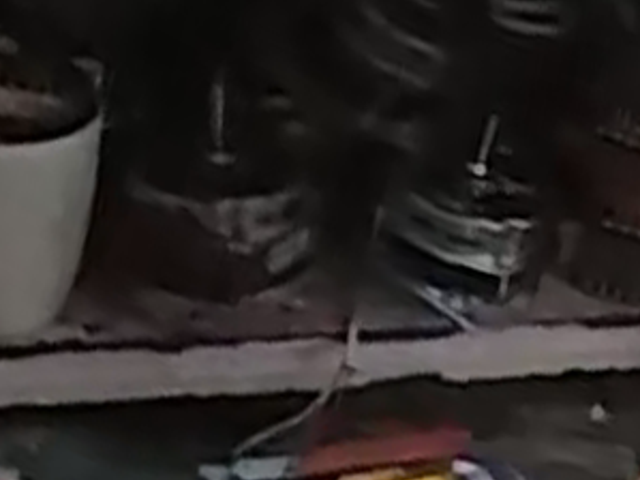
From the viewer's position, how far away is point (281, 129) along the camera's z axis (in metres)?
1.176

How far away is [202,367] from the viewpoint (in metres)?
1.157

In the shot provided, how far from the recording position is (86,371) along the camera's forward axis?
112.4 cm

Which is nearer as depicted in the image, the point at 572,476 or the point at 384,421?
the point at 572,476

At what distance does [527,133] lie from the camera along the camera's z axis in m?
1.101

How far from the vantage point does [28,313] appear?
1.095 m

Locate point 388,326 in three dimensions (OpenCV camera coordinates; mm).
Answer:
(47, 60, 1175)

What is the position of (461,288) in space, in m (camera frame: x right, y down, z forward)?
(0.092, 0.031, 1.114)

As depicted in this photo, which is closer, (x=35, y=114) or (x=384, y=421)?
(x=35, y=114)

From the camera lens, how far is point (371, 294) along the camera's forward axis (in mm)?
1148

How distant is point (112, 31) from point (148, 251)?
0.574 feet

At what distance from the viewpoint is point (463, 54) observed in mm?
1090

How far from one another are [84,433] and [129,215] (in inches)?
5.83

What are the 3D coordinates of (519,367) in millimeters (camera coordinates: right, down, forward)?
(140, 90, 1194)

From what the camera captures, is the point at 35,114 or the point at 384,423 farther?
the point at 384,423

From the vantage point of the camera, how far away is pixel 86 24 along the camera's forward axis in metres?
1.199

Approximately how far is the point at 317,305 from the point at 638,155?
232 millimetres

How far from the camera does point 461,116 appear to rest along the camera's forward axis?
3.644 ft

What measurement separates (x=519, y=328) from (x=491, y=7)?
233 millimetres

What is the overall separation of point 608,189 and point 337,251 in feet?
0.615

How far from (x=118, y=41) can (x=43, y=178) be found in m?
0.181
